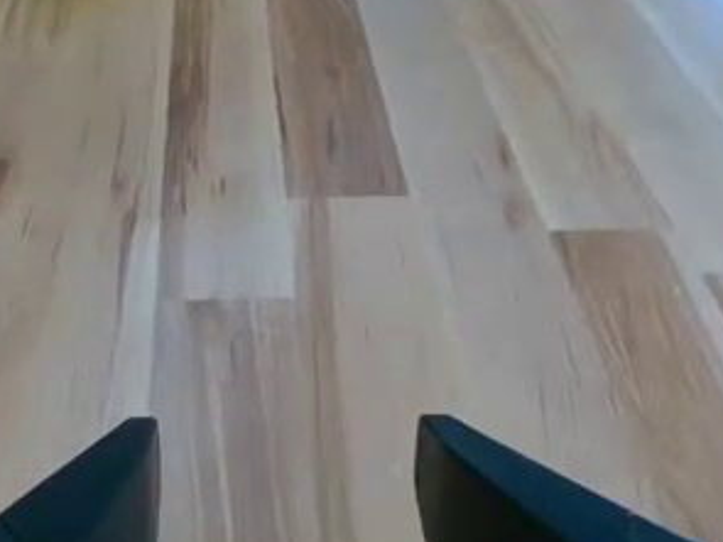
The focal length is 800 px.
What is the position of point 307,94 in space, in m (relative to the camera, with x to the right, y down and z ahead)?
(-0.023, -0.070, 0.321)

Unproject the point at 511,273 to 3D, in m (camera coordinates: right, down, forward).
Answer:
(0.044, 0.001, 0.258)

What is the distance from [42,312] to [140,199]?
0.192ft

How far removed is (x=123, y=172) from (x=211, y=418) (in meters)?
0.11

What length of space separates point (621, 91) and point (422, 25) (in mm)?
89

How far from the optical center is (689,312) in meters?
0.26

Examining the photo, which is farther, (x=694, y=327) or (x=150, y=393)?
(x=694, y=327)

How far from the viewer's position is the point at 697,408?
0.750 feet

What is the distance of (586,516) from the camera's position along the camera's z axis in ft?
0.26

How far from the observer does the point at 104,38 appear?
337 millimetres

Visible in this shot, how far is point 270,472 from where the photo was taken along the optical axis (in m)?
0.19

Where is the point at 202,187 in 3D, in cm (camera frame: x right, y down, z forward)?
(-5.5, -2.9, 27.0)

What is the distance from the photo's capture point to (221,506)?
184mm

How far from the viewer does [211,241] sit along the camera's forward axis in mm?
251

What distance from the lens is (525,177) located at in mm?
296

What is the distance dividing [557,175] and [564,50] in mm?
93

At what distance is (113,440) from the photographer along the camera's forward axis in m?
0.09

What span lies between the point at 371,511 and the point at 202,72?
205 mm

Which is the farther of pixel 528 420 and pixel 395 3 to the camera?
pixel 395 3

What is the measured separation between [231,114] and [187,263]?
0.08 m

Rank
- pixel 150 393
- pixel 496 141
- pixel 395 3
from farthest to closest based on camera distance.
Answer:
pixel 395 3 > pixel 496 141 > pixel 150 393

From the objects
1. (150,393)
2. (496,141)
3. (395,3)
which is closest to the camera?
(150,393)

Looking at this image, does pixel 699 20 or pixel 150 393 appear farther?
pixel 699 20
